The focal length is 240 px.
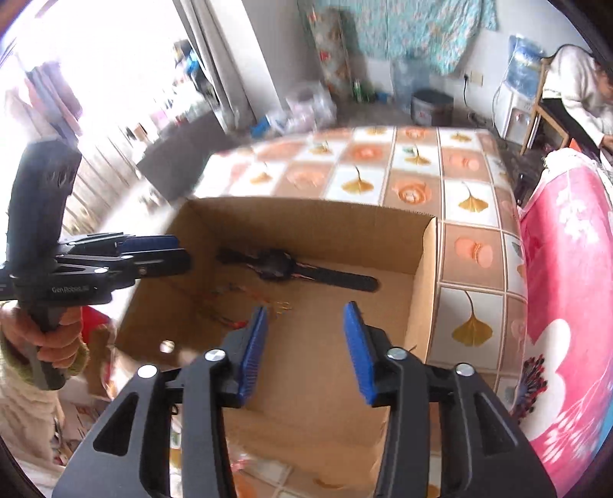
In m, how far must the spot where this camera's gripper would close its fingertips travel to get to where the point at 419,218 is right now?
0.136

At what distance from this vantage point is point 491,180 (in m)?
0.305

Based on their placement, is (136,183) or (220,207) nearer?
(220,207)

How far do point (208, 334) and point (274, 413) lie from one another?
0.465 feet

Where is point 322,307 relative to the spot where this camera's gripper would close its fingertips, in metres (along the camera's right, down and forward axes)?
(0.022, 0.029, 0.152)

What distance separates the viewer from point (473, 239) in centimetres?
26.7

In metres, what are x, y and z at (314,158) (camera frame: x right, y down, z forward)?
(0.023, -0.192, 0.447)

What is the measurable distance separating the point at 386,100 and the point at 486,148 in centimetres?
139.0

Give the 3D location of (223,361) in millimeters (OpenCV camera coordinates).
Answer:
(-28, 38, 72)

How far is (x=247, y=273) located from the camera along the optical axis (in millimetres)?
333

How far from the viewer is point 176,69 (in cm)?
121.6

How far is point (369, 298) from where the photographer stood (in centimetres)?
27.3

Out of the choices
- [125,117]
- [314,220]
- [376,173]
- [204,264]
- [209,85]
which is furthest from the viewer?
[125,117]

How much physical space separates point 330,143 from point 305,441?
521mm

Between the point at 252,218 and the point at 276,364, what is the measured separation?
0.586 feet

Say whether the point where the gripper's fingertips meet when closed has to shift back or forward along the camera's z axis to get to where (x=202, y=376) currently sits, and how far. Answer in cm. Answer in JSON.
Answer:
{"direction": "back", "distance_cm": 6.6}

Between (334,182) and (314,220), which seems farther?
(334,182)

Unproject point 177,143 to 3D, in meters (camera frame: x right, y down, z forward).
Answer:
(-0.714, -0.623, 1.091)

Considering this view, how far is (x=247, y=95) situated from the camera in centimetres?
137.4

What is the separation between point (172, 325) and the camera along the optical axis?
28.1 centimetres

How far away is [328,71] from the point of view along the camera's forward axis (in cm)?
128.2

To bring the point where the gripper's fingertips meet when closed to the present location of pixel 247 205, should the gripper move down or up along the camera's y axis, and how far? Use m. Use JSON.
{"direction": "up", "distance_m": 0.091}

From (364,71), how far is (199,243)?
175.6cm

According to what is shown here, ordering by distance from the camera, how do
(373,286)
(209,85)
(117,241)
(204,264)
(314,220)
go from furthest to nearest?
1. (209,85)
2. (204,264)
3. (373,286)
4. (314,220)
5. (117,241)

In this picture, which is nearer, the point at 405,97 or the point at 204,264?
the point at 204,264

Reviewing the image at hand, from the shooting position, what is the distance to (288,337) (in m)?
0.272

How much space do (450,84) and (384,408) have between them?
178.3 centimetres
